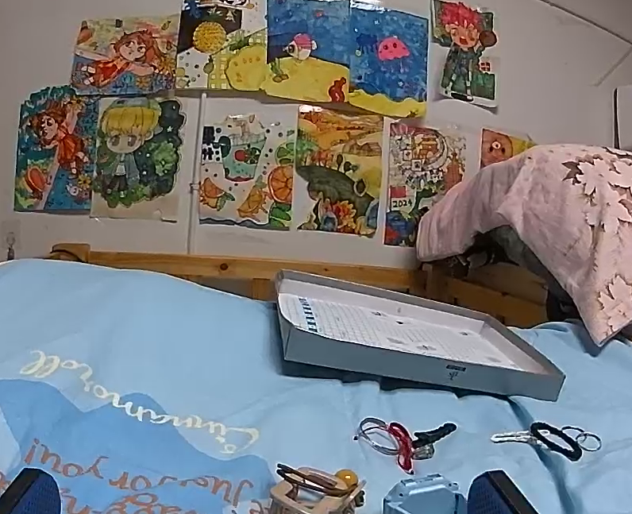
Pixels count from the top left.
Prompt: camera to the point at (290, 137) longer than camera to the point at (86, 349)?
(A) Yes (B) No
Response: A

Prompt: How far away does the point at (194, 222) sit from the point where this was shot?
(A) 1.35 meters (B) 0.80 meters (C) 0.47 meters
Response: A

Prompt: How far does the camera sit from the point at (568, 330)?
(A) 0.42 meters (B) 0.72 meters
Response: B

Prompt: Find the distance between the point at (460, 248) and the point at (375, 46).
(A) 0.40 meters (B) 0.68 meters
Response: B

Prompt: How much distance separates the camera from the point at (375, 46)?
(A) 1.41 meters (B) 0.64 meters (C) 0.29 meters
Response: A

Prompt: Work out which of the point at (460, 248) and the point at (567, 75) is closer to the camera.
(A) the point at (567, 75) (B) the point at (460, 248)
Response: B

